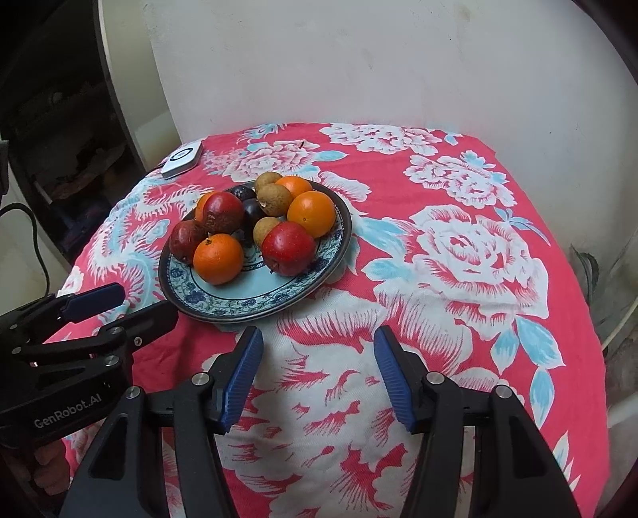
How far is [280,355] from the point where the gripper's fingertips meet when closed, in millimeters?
25

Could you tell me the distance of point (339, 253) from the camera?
14.8 cm

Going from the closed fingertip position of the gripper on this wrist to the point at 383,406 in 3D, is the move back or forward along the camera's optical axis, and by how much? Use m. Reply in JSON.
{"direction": "back", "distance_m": 0.028}

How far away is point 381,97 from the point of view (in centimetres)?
29.9

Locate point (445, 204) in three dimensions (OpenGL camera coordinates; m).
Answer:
(0.112, 0.057, -0.194)

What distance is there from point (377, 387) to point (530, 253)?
0.549 feet

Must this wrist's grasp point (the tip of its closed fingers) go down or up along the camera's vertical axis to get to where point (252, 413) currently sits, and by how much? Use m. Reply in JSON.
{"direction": "down", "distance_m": 0.036}

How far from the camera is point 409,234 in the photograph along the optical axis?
0.568 ft

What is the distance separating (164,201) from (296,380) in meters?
0.27

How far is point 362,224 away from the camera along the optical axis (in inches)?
7.22

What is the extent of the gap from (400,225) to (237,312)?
131 millimetres

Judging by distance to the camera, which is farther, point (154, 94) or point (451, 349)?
point (154, 94)

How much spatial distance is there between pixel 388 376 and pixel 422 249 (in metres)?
0.10

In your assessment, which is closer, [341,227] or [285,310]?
[285,310]

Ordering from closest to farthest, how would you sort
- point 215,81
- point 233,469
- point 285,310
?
1. point 233,469
2. point 285,310
3. point 215,81

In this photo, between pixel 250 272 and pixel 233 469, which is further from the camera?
pixel 250 272

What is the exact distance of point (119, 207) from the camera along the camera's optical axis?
270 mm

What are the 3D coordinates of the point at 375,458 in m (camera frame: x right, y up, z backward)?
(0.025, -0.087, -0.085)

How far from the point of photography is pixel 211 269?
13.9 cm

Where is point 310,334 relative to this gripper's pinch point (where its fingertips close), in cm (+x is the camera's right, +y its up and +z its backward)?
(-0.6, 0.1, 0.2)

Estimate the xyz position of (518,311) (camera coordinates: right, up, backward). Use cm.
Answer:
(13.0, -2.9, -12.0)

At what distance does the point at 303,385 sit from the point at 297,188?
0.438 feet

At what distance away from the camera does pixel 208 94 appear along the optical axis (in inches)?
12.41

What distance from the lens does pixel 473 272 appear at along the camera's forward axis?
144 millimetres

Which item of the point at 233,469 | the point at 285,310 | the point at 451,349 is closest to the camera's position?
the point at 233,469

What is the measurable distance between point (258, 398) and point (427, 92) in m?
0.42

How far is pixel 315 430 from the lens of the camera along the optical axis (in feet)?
0.32
